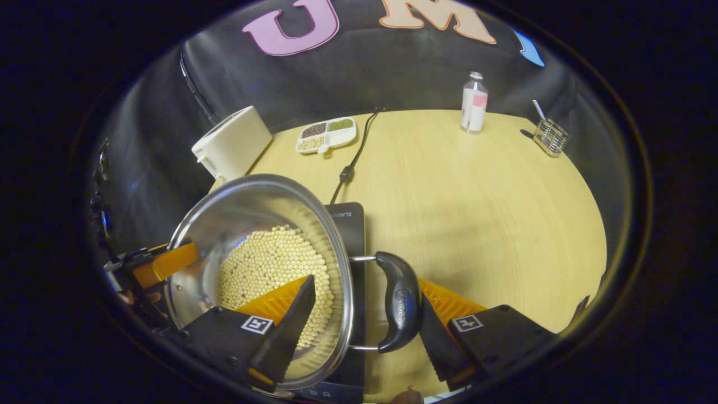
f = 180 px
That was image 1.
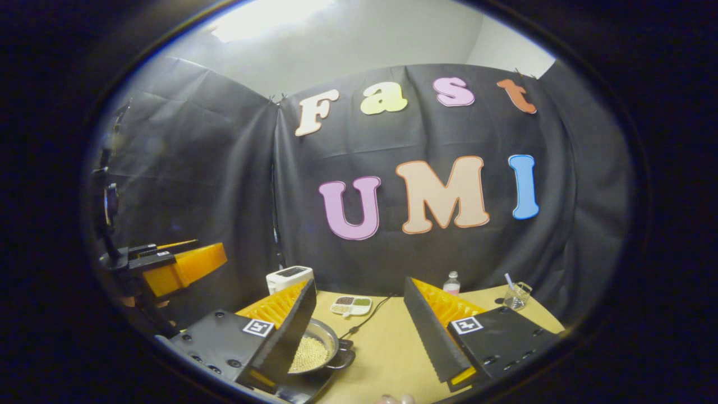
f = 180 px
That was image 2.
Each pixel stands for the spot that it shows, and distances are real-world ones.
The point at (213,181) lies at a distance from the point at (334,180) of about 60 centimetres.
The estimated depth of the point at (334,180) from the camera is 83 centimetres.
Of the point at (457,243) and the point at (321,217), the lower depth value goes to the point at (457,243).
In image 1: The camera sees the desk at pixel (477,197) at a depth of 26 centimetres.
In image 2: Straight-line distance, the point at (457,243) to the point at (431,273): 18 centimetres.
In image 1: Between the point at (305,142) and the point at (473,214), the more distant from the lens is the point at (305,142).
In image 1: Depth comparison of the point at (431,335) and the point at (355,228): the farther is the point at (355,228).
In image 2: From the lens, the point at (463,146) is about 61 centimetres away.
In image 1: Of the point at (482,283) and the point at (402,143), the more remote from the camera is the point at (402,143).
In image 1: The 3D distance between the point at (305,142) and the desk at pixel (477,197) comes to 40 centimetres.
